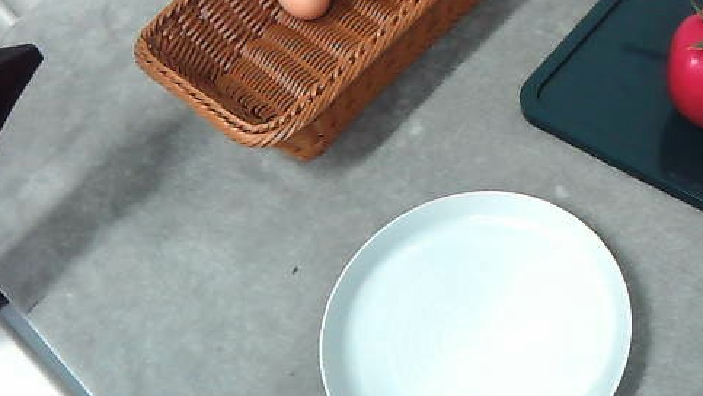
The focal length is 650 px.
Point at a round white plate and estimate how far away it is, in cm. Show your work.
Pixel: (481, 313)
Edge pixels: (321, 357), (629, 313)
Span in pixels = √((629 - 321)² + (357 - 313)²) = 311 px
Physical span ≈ 18.4 cm
Depth = focal length × physical span / span in pixels = 650 × 18.4 / 311 = 38.5 cm
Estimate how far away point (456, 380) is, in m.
0.385
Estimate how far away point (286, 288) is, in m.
0.451
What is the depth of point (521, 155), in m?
0.452
